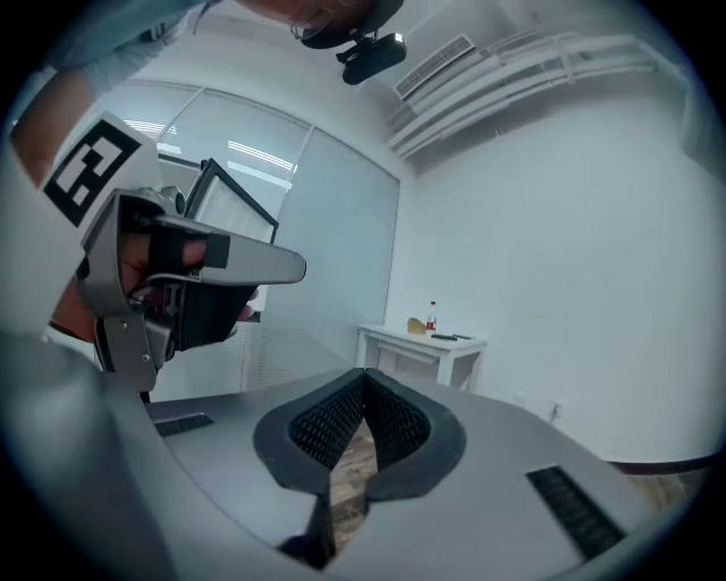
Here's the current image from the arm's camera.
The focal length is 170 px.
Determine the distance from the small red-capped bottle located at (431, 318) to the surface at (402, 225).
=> 3.8 ft
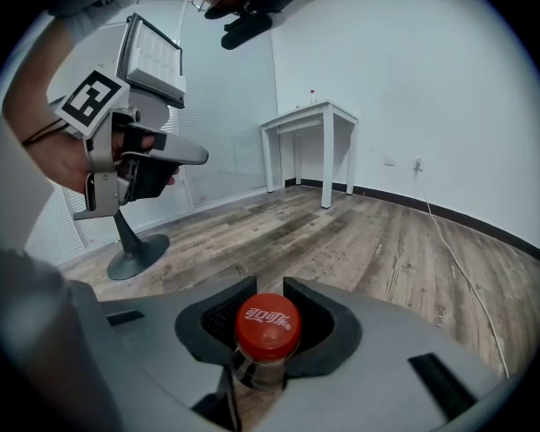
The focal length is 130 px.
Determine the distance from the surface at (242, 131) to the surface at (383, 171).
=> 4.7 ft
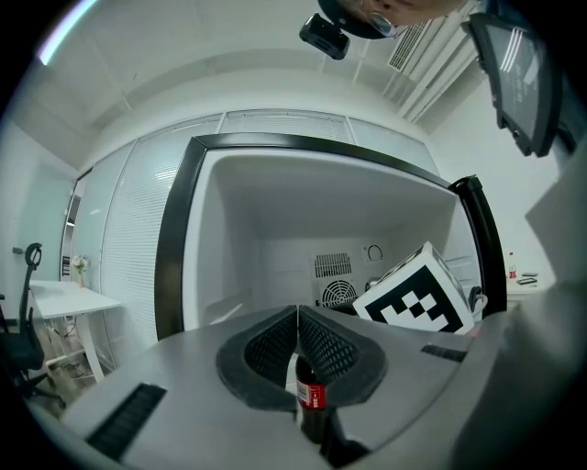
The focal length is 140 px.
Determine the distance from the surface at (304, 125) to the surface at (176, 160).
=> 3.4 ft
